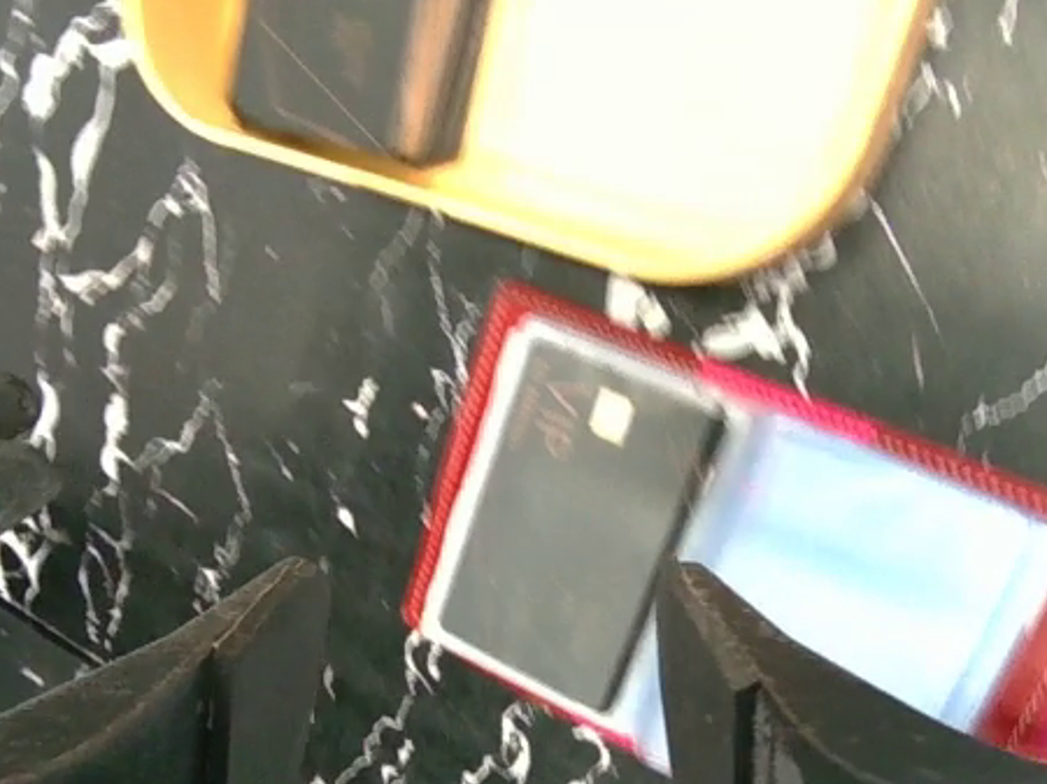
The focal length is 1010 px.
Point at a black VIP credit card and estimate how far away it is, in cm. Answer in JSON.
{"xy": [606, 440], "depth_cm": 25.0}
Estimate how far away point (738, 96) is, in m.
0.23
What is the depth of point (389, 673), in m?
0.30
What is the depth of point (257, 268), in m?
0.30
